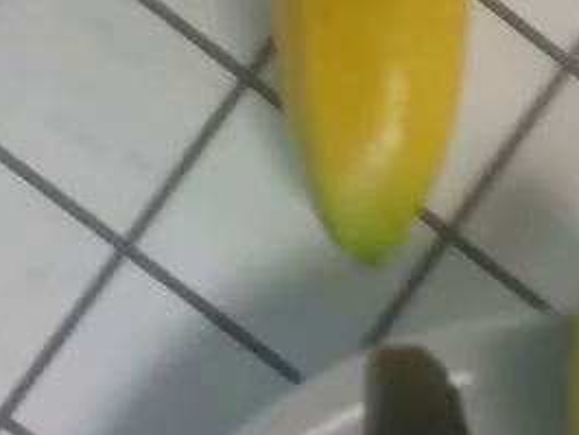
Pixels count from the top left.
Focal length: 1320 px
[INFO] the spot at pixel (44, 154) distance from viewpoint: 25cm
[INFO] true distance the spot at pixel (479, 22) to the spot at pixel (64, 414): 11cm
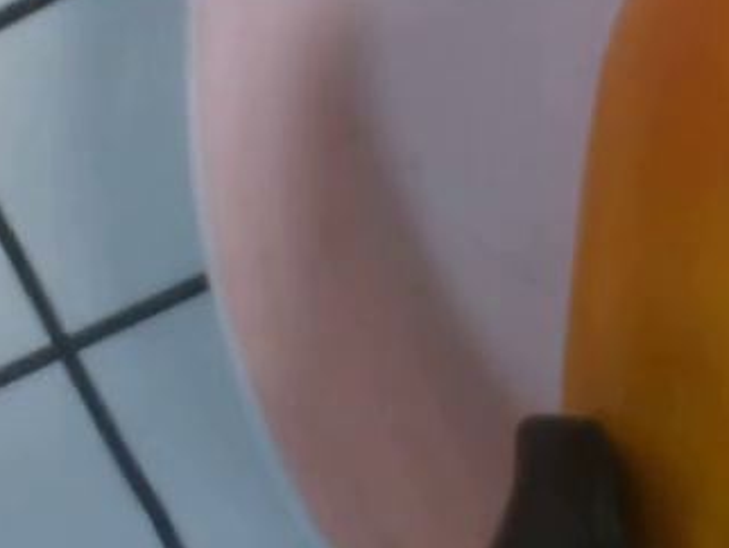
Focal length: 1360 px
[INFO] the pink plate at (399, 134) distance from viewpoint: 18cm
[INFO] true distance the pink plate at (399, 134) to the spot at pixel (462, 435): 4cm
